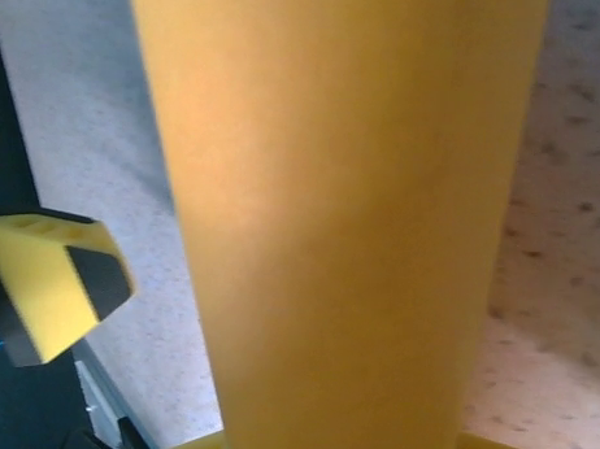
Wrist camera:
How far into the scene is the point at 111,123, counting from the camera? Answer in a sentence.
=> Relative to the camera, the point at 111,123 sits at a depth of 293 mm.
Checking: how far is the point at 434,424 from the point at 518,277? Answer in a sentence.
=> A straight line from the point at 434,424 to the point at 518,277 would be 51 mm long.
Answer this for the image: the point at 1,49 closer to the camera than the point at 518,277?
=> No.
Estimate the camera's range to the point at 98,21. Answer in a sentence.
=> The camera is separated from the point at 98,21 by 266 mm.
